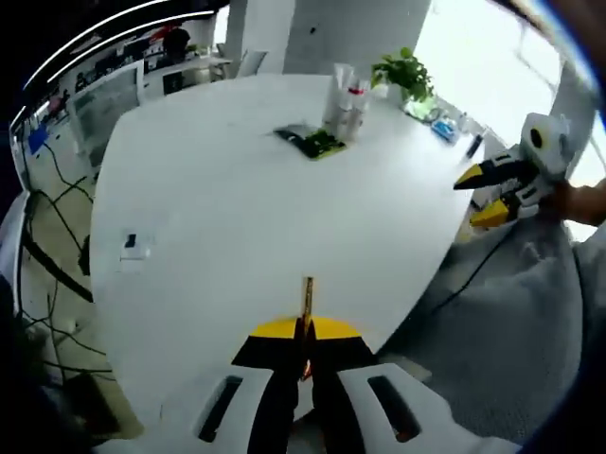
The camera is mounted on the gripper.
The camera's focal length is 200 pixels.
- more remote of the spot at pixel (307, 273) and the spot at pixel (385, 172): The spot at pixel (385, 172).
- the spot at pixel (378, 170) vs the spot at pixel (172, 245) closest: The spot at pixel (172, 245).
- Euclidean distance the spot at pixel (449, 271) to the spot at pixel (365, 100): 16 inches.
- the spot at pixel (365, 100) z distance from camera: 15 inches.
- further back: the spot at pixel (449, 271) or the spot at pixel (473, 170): The spot at pixel (449, 271).
